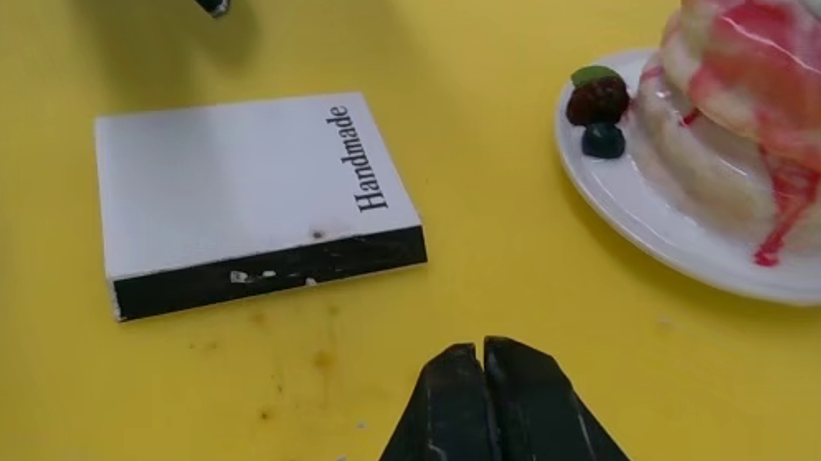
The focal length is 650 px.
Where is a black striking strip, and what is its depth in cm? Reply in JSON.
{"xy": [169, 291], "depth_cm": 16.4}
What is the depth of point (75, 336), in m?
0.16
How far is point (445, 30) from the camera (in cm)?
26.1
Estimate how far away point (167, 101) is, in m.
0.21
